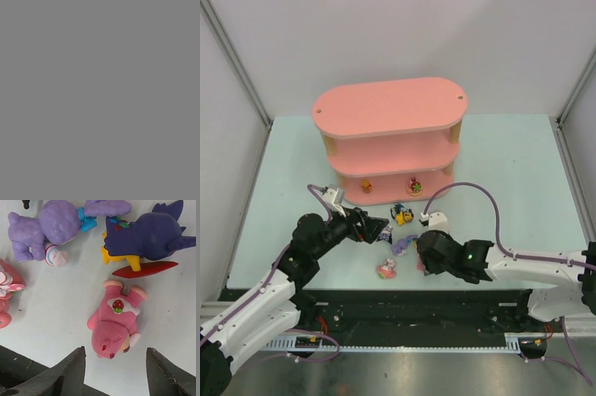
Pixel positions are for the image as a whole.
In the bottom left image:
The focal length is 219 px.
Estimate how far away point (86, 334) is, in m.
0.208
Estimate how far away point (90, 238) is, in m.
0.189
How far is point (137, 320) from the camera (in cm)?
19.8
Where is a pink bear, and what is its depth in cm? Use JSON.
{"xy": [116, 321], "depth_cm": 17.5}
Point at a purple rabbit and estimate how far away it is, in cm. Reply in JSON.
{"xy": [56, 224], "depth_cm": 15.3}
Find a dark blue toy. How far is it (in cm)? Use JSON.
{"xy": [151, 235], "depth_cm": 15.1}
